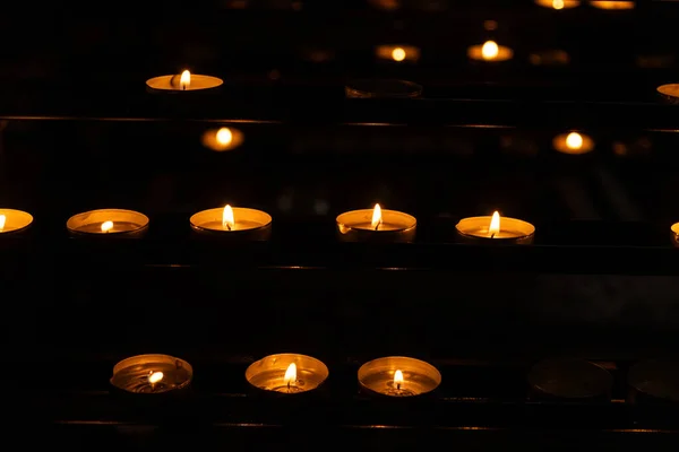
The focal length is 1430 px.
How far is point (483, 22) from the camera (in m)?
0.704
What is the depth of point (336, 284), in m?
0.745
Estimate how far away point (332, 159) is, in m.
0.727
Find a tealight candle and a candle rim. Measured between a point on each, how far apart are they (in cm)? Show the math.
Tealight candle: pixel (398, 376), depth ~ 67.4 cm
Candle rim: pixel (85, 215), depth ~ 68.6 cm
Difference in the image plane ~ 16.8 cm
Depth difference = 68.6 - 67.4 = 1.2 cm
Straight-line distance = sqrt(difference in the image plane**2 + depth difference**2) = sqrt(16.8**2 + 1.2**2) = 16.8 cm
